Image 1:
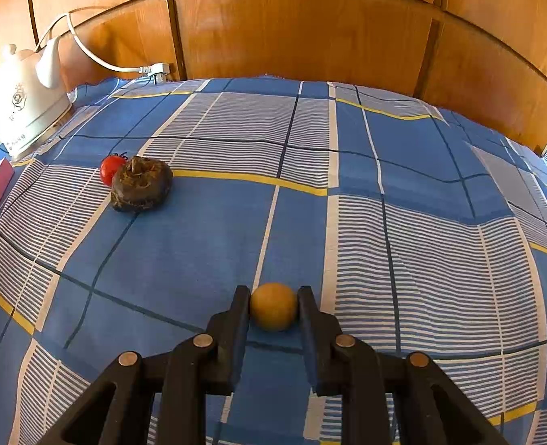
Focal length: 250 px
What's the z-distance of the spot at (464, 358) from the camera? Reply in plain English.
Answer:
Estimated at 9.5cm.
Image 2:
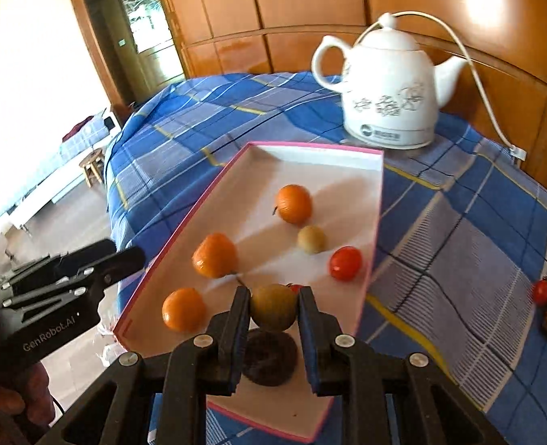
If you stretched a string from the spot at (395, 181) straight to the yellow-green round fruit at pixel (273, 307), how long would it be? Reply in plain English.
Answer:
24.1cm
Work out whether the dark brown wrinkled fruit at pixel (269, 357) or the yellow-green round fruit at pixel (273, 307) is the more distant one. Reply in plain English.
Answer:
The dark brown wrinkled fruit, it's more distant.
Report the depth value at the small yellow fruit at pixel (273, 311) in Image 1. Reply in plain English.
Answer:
Approximately 10.6cm.
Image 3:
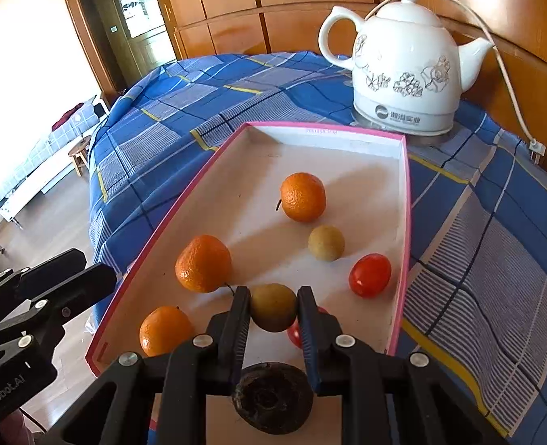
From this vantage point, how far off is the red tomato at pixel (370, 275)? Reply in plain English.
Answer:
It's about 14.6cm away.
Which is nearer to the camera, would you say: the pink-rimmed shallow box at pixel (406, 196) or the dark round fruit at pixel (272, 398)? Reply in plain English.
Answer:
Looks like the dark round fruit.
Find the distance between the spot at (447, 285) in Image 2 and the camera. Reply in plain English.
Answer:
Close to 17.2cm.
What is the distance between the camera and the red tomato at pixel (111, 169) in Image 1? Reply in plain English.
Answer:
16.3cm.
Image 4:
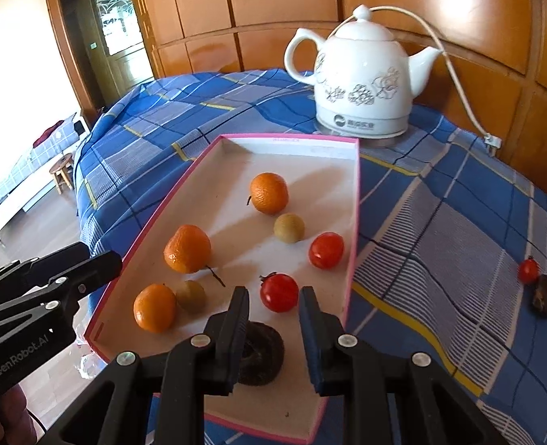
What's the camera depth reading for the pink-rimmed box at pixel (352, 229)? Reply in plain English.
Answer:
Close to 19.2cm.
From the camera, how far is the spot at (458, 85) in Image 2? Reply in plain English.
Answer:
Close to 30.1cm.
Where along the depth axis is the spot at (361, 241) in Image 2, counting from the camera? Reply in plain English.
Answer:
Maybe 22.7cm.
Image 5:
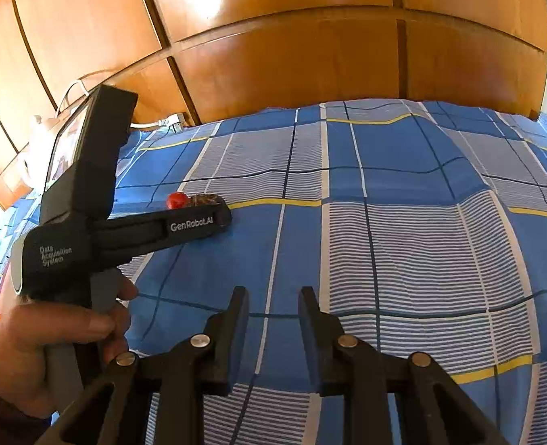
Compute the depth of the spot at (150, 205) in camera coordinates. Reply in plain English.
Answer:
It's roughly 28.6cm from the lens.
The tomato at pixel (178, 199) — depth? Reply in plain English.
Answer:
Approximately 23.8cm.
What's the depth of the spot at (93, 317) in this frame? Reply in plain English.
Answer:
It's 9.6cm away.
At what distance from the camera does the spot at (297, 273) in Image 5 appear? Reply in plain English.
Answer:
I'd estimate 18.4cm.
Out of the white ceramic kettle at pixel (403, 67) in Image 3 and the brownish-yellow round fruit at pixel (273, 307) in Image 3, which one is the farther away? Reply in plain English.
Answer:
The white ceramic kettle.
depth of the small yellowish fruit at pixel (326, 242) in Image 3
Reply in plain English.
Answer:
Somewhere near 16.8cm.
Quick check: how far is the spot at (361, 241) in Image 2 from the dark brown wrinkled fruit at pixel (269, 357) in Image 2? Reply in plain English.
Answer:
roughly 13.7cm
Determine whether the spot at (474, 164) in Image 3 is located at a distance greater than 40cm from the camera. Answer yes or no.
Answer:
No
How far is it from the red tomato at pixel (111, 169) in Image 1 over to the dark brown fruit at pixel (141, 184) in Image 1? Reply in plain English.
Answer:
It's about 4.4cm.
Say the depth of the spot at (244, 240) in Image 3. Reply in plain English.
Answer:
Around 20.7cm.
